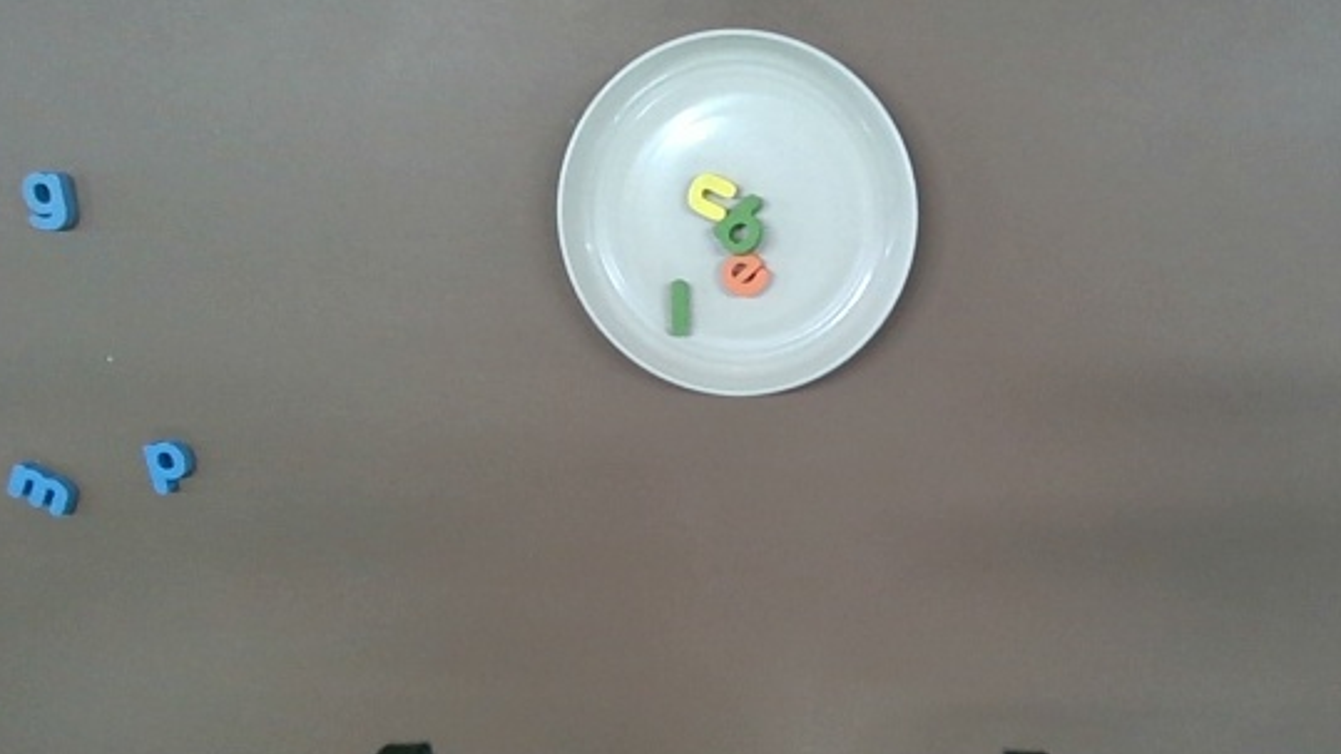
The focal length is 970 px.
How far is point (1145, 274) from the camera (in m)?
0.55
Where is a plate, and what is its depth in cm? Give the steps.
Position in the image: (752, 108)
Opposite edges: (737, 31), (737, 394)
Span in the image = 394 - 31 = 363 px
Actual span ≈ 19.9 cm
Depth = focal length × actual span / span in the image = 970 × 19.9 / 363 = 53.2 cm
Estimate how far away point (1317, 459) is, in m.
0.58
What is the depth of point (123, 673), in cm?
65.4
